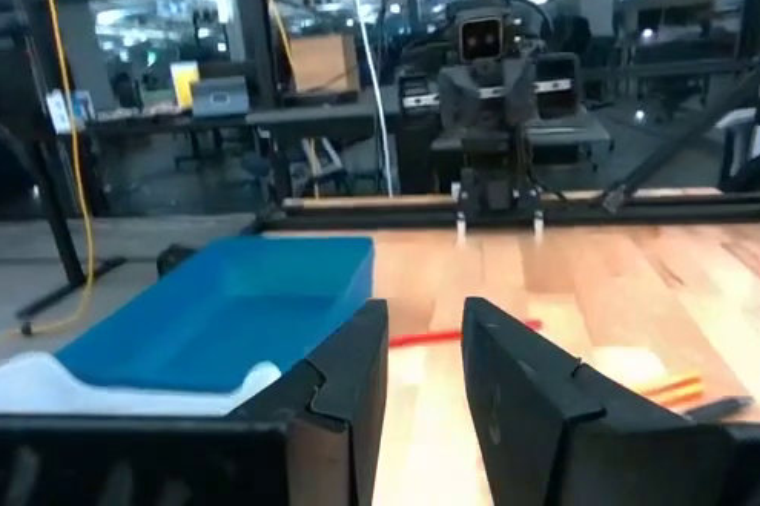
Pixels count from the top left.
Question: Robot, is the red pencil under 47cm from your finger tips?
A) Yes
B) No
Answer: A

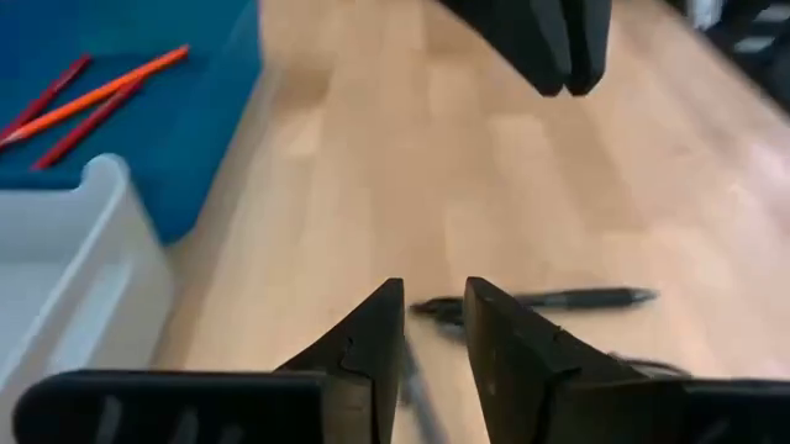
Question: Robot, is the white plastic bin located at (87, 279) under 20cm from your finger tips?
A) No
B) Yes
Answer: B

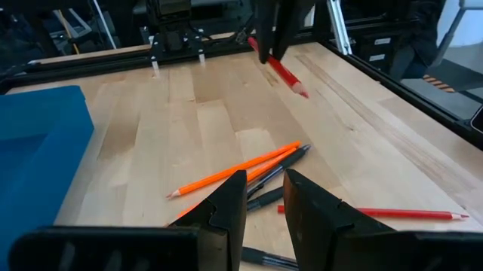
Question: Robot, is the blue bin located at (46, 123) under 60cm from your finger tips?
A) No
B) Yes
Answer: B

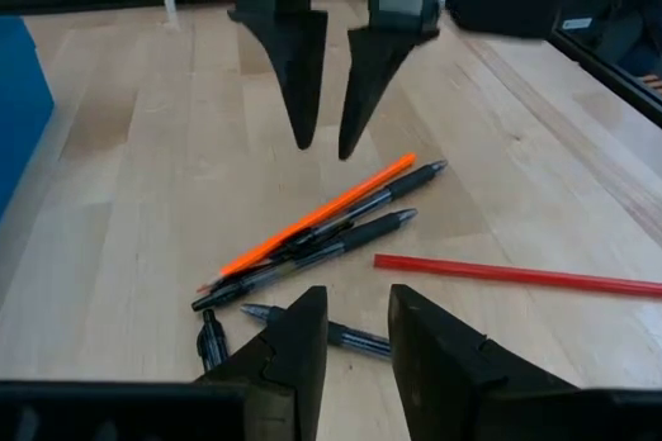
Question: Robot, is the black pen located at (373, 230) under 20cm from your finger tips?
A) Yes
B) No
Answer: A

